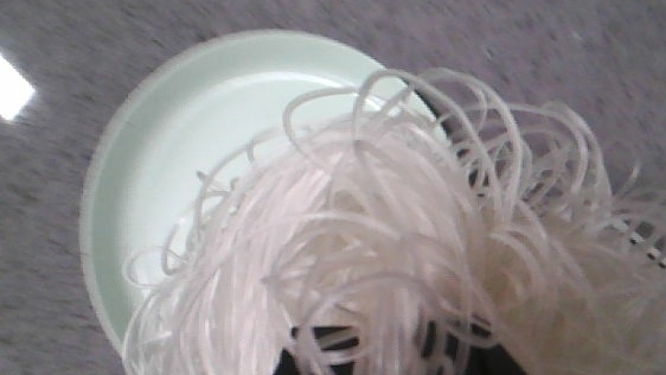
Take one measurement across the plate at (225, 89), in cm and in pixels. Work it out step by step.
Physical span ≈ 15.2 cm
Edges: (83, 269), (301, 32)
Span in the image = √((301 - 83)² + (269 - 32)²) = 322 px
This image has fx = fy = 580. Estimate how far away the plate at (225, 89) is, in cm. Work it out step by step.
Distance = focal length · physical span / span in the image = 580 · 15.2 / 322 = 27.4 cm
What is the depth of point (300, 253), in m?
0.195
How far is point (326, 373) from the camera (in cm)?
10.8
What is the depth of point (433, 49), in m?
0.300
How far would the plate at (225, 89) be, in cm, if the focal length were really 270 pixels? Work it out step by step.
Distance = focal length · physical span / span in the image = 270 · 15.2 / 322 = 12.7 cm
